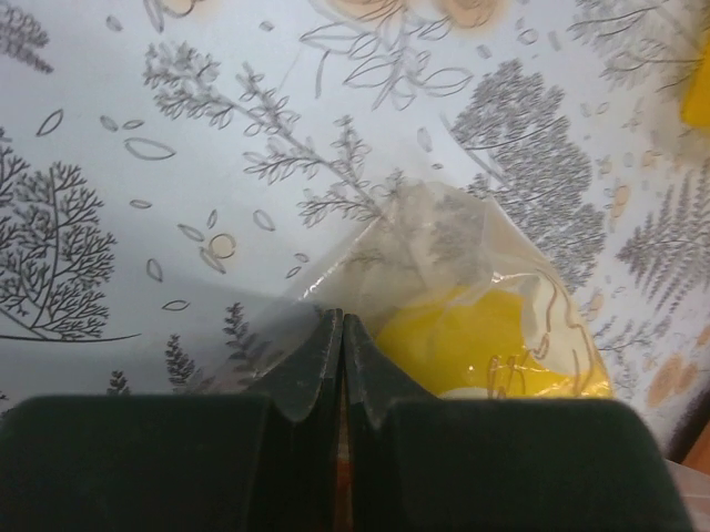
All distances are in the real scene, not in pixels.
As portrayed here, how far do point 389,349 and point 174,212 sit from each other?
7.1 cm

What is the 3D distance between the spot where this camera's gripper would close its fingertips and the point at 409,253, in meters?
0.034

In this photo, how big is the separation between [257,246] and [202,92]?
4.4cm

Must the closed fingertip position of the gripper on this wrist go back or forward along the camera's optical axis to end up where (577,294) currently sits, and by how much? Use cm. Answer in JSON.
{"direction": "forward", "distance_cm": 7.9}

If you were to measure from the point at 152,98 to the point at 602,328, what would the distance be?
0.260 metres

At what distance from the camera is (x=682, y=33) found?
7.95 inches

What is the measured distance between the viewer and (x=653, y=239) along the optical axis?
0.823 feet

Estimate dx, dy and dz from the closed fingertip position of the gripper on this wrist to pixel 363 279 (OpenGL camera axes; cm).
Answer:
(0.7, 1.5, -0.5)

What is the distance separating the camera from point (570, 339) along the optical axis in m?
0.113

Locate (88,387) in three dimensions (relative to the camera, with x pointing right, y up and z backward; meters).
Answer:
(-0.071, -0.032, -0.119)

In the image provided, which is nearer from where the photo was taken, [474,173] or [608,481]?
[608,481]

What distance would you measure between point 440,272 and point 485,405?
10.8 cm

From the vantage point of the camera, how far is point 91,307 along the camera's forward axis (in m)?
0.113

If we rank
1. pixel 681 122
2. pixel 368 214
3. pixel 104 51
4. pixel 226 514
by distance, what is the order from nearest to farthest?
pixel 226 514 → pixel 104 51 → pixel 368 214 → pixel 681 122

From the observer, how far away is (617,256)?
23.6cm

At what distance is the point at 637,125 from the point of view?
20.7 centimetres

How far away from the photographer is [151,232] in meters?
0.114

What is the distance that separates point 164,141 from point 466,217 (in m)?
0.103

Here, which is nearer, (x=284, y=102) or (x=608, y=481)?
(x=608, y=481)

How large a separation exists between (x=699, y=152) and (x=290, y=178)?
25.1 cm

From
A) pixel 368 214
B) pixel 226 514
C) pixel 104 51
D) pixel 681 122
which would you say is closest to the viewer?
pixel 226 514

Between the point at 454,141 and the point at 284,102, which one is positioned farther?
the point at 454,141

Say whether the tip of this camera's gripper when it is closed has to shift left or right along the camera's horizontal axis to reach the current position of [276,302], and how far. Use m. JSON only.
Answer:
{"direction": "left", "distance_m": 0.021}

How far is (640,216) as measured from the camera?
235mm

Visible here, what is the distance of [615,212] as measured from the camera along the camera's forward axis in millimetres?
221

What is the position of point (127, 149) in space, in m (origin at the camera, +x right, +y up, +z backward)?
(-0.053, 0.030, -0.105)

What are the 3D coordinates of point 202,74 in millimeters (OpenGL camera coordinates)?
(-36, 49, -108)
